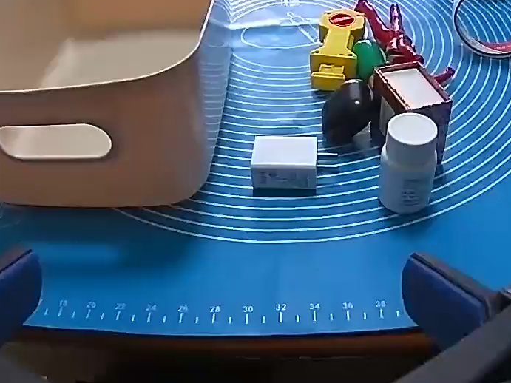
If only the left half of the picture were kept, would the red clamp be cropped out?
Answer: yes
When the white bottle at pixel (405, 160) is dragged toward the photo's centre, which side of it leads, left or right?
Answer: left
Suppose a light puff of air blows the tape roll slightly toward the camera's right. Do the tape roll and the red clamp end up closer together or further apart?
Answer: further apart
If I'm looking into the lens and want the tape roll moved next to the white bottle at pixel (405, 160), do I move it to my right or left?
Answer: right
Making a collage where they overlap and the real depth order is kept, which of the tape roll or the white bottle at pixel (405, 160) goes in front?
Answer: the white bottle
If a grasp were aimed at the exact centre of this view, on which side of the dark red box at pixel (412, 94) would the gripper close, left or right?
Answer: left
